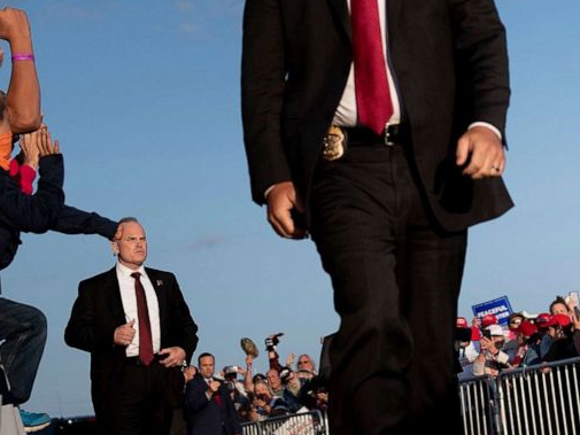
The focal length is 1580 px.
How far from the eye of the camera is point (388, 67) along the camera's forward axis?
15.8 ft

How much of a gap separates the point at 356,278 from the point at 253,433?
745 inches

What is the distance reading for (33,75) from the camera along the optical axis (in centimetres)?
542

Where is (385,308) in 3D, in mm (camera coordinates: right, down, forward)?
(275, 261, 4559)

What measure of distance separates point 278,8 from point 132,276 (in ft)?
18.2

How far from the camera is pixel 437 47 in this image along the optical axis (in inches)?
193

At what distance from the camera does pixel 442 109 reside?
482 cm

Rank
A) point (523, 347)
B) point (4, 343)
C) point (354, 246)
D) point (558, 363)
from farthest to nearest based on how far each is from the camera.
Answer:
point (523, 347)
point (558, 363)
point (4, 343)
point (354, 246)

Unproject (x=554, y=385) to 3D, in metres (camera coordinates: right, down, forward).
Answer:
(2.56, 1.63, 15.31)

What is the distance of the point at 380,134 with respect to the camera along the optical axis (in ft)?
15.5

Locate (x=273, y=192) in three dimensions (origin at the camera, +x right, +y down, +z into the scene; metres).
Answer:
(-0.05, -0.08, 4.74)

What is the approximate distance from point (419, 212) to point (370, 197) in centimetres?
18

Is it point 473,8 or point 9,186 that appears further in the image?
point 9,186

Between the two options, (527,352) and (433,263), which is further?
(527,352)

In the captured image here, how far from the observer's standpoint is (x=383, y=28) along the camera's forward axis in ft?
16.0

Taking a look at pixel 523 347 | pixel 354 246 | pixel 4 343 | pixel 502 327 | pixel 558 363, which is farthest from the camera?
pixel 502 327

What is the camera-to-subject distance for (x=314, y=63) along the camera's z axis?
4.89 m

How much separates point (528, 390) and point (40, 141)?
31.4ft

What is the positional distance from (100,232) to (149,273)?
1.46ft

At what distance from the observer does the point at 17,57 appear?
17.9ft

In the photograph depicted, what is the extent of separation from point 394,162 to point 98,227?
18.5ft

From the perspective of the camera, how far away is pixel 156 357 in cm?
988

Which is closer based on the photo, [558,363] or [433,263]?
[433,263]
